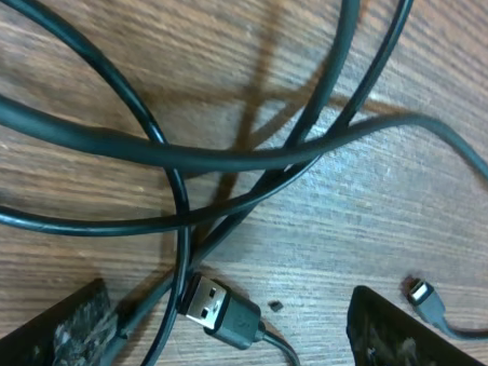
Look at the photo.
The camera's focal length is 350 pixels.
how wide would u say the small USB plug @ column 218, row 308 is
Approx. 1.4cm

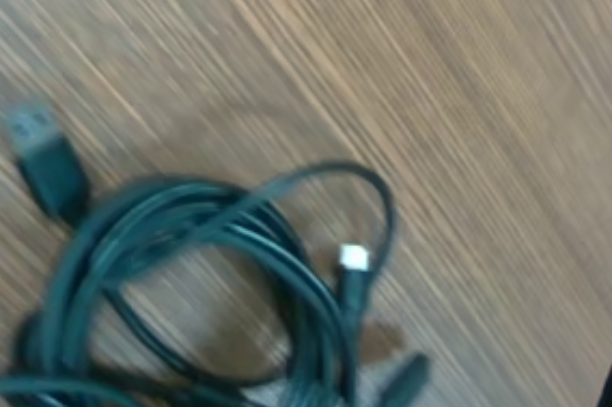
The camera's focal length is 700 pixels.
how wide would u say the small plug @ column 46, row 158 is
Approx. 1.5cm

